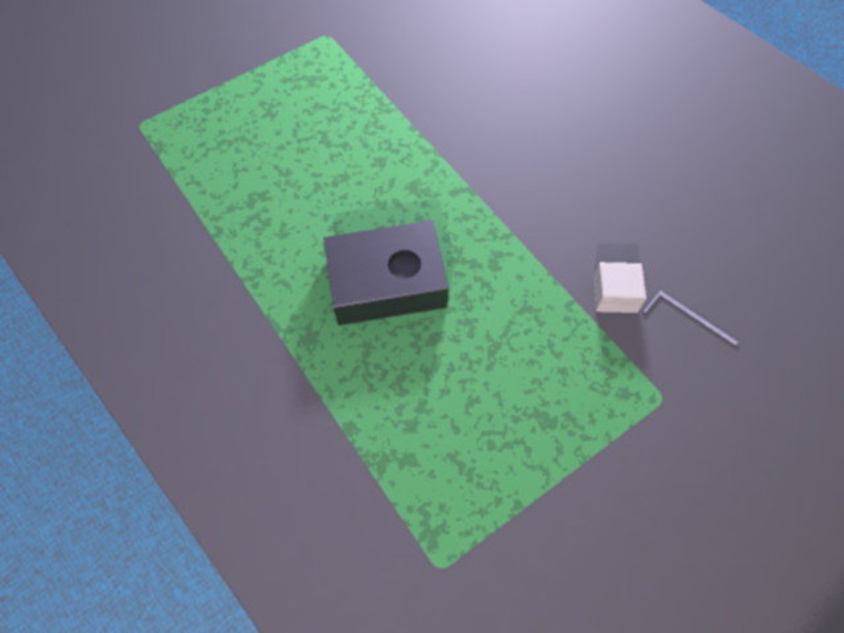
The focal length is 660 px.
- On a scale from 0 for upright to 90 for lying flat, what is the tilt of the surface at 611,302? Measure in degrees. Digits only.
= 2
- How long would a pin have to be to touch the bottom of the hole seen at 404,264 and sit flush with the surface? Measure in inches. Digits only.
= 0.4
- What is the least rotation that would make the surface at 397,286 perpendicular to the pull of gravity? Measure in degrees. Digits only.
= 0
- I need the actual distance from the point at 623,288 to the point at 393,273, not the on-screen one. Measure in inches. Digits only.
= 7.8
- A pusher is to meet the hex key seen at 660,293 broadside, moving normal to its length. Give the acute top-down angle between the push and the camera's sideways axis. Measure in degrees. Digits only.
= 48
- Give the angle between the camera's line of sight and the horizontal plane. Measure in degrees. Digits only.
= 63
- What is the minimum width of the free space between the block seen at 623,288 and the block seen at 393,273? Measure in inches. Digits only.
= 5.2
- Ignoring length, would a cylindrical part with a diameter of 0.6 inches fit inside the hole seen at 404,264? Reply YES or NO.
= YES
